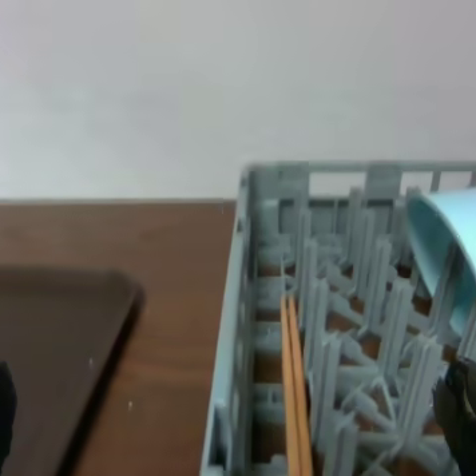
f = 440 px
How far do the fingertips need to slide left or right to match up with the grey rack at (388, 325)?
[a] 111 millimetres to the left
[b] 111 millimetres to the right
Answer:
b
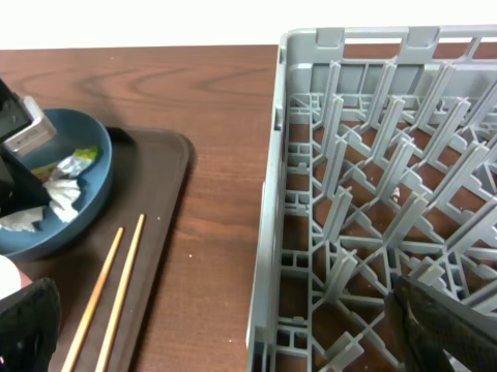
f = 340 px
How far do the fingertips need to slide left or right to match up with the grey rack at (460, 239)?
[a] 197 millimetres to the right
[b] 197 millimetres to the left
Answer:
a
